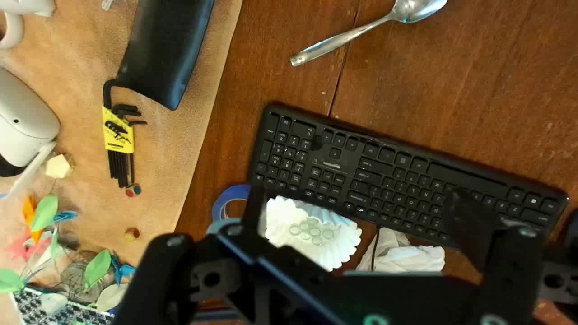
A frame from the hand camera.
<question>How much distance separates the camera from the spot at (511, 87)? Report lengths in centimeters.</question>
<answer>43.0</answer>
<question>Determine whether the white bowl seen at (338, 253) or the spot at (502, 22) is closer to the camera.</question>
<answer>spot at (502, 22)</answer>
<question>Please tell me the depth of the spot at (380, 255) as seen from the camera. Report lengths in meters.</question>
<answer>0.547</answer>
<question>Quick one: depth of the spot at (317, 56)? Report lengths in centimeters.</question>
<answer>45.3</answer>
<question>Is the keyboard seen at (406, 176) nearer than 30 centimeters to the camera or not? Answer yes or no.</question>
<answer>No.</answer>
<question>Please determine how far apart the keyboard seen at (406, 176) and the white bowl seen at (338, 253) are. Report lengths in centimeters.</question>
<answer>17.0</answer>
